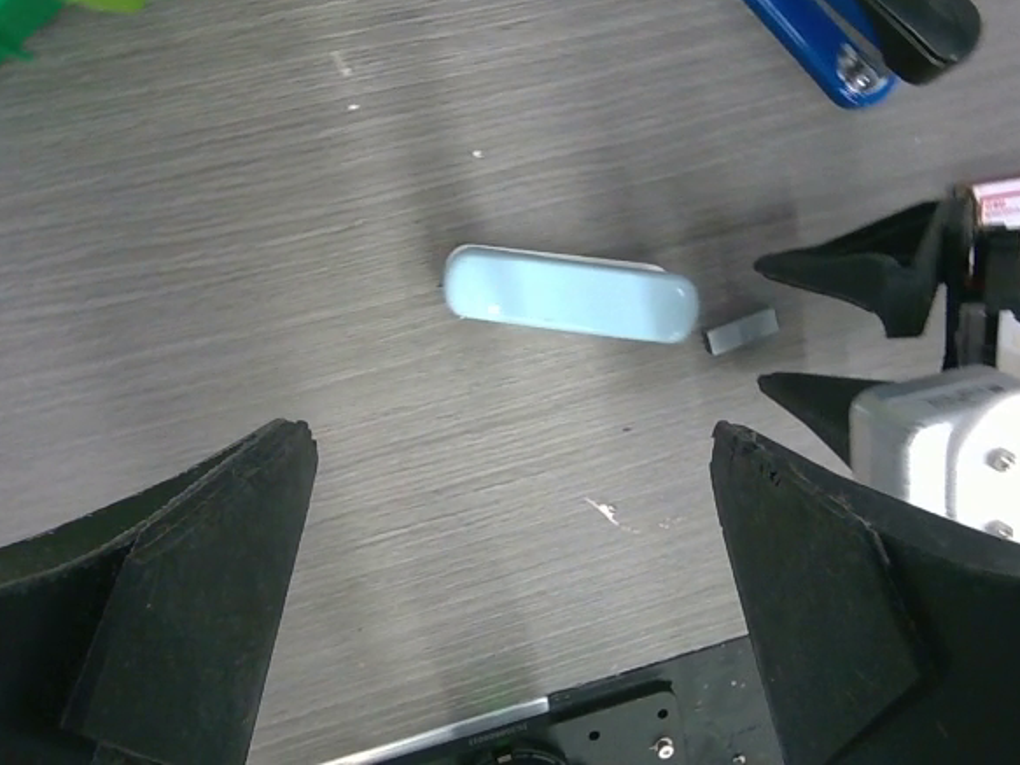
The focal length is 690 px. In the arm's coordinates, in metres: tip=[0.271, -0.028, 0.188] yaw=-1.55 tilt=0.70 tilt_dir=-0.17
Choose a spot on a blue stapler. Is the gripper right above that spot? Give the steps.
Blue stapler: at (866, 13)
Going straight down, the gripper lands at: (453, 315)
Gap right in the picture: about 0.160 m
Gap up in the picture: about 0.125 m
Picture right, in the arm's axes = (cos(yaw), sin(yaw)) = (cos(-1.55), sin(-1.55)) = (0.021, -1.000)
Picture up, in the arm's axes = (-sin(yaw), cos(yaw)) = (1.000, 0.021)
Move = gap right * picture right + gap up * picture up = 0.160 * (0.021, -1.000) + 0.125 * (1.000, 0.021) = (0.128, -0.157) m
Target = tip + move = (0.271, -0.028) + (0.128, -0.157) = (0.399, -0.185) m
Length of the move = sqrt(0.128^2 + (-0.157)^2) = 0.203 m
Lined up (within 0.02 m)? 0.203 >= 0.02, so no
